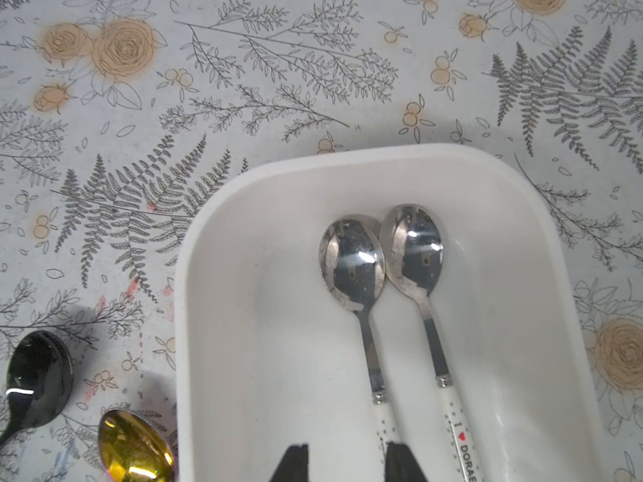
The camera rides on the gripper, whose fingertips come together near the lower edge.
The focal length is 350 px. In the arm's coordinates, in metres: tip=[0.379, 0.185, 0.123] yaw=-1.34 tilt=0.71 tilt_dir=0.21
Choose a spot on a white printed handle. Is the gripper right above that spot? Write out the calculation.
White printed handle: at (471, 469)
Going straight down, the gripper lands at: (345, 409)
Gap right in the image: about 0.067 m
Gap up in the image: about -0.026 m
Image right, in the arm's axes = (cos(yaw), sin(yaw)) = (cos(-1.34), sin(-1.34)) = (0.229, -0.973)
Image up, in the arm's axes = (-sin(yaw), cos(yaw)) = (0.973, 0.229)
Move = gap right * image right + gap up * image up = 0.067 * (0.229, -0.973) + (-0.026) * (0.973, 0.229) = (-0.010, -0.071) m
Goal = tip + move = (0.379, 0.185) + (-0.010, -0.071) = (0.369, 0.114) m
Length of the move = sqrt((-0.010)^2 + (-0.071)^2) = 0.072 m
Lined up (within 0.02 m)? 0.072 >= 0.02, so no
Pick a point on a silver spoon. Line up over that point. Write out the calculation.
Silver spoon: at (40, 373)
Going straight down, the gripper lands at: (345, 409)
Gap right in the image: about -0.156 m
Gap up in the image: about 0.017 m
Image right, in the arm's axes = (cos(yaw), sin(yaw)) = (cos(-1.34), sin(-1.34)) = (0.229, -0.973)
Image up, in the arm's axes = (-sin(yaw), cos(yaw)) = (0.973, 0.229)
Move = gap right * image right + gap up * image up = -0.156 * (0.229, -0.973) + 0.017 * (0.973, 0.229) = (-0.019, 0.156) m
Goal = tip + move = (0.379, 0.185) + (-0.019, 0.156) = (0.360, 0.341) m
Length of the move = sqrt((-0.019)^2 + 0.156^2) = 0.157 m
Lined up to begin with (within 0.02 m)? 0.157 >= 0.02, so no
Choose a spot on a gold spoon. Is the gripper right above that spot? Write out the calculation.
Gold spoon: at (137, 458)
Going straight down, the gripper lands at: (345, 409)
Gap right in the image: about -0.104 m
Gap up in the image: about -0.021 m
Image right, in the arm's axes = (cos(yaw), sin(yaw)) = (cos(-1.34), sin(-1.34)) = (0.229, -0.973)
Image up, in the arm's axes = (-sin(yaw), cos(yaw)) = (0.973, 0.229)
Move = gap right * image right + gap up * image up = -0.104 * (0.229, -0.973) + (-0.021) * (0.973, 0.229) = (-0.044, 0.096) m
Goal = tip + move = (0.379, 0.185) + (-0.044, 0.096) = (0.335, 0.281) m
Length of the move = sqrt((-0.044)^2 + 0.096^2) = 0.106 m
Lined up (within 0.02 m)? 0.106 >= 0.02, so no
